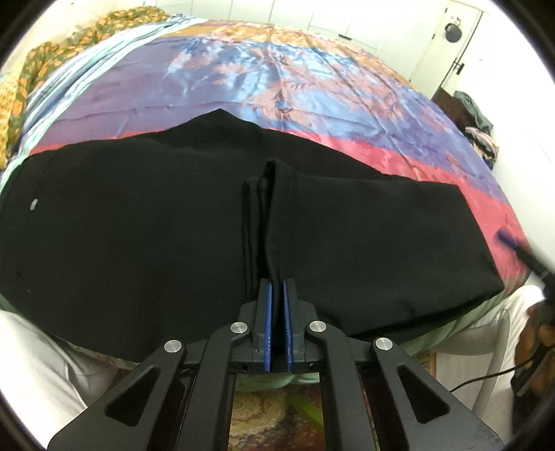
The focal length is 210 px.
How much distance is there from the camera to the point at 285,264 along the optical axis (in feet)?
0.482

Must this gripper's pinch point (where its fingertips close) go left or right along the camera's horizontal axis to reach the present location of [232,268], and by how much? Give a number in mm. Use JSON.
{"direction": "left", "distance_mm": 29}

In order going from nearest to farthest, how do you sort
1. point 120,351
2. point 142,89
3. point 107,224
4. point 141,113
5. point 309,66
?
point 120,351
point 107,224
point 141,113
point 142,89
point 309,66

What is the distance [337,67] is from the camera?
50.7 cm

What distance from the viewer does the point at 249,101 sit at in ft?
0.959

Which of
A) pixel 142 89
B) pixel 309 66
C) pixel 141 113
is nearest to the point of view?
pixel 141 113

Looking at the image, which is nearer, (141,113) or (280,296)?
(280,296)

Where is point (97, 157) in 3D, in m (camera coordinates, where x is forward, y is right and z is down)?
(0.160, -0.189, -0.077)

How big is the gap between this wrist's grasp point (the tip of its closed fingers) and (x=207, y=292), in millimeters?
46

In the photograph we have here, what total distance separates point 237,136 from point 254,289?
0.519 feet

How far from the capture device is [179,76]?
1.009 ft

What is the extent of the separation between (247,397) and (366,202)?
1.884ft

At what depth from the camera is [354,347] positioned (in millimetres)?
73

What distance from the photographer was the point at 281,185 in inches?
6.75

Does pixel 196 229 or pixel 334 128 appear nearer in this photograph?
pixel 196 229

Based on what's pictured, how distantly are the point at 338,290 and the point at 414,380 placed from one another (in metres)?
0.100

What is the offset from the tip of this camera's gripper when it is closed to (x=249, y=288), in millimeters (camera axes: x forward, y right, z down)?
(9, -17, 5)

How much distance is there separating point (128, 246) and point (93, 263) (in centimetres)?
3.4

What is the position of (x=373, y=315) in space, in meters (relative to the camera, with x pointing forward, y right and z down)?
(0.138, 0.073, 0.064)

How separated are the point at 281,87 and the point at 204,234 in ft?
1.106

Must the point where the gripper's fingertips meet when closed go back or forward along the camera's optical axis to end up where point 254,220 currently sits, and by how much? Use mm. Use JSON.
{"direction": "forward", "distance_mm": 29}

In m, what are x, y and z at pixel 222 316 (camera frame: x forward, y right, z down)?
(0.130, -0.035, 0.056)

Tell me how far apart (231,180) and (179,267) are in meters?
0.086

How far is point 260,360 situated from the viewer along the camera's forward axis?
0.223ft

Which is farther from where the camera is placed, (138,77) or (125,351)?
(138,77)

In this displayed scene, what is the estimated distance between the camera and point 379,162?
0.270 meters

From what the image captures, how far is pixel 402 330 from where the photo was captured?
140 millimetres
